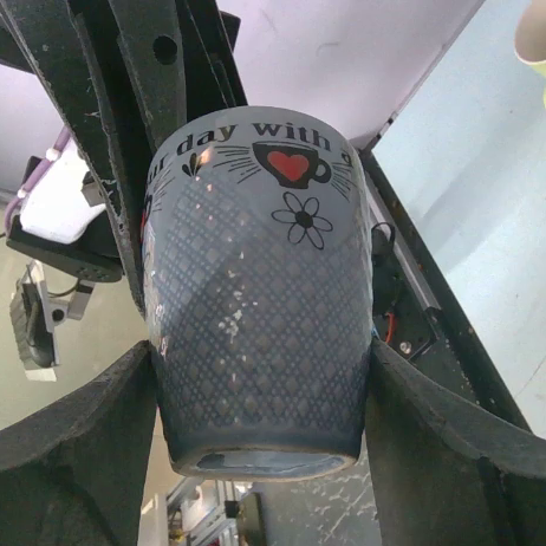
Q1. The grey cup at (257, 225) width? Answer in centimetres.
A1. 5.9 centimetres.

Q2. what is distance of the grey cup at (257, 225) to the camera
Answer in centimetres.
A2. 12.3 centimetres.

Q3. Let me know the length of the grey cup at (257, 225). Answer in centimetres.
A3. 9.8 centimetres.

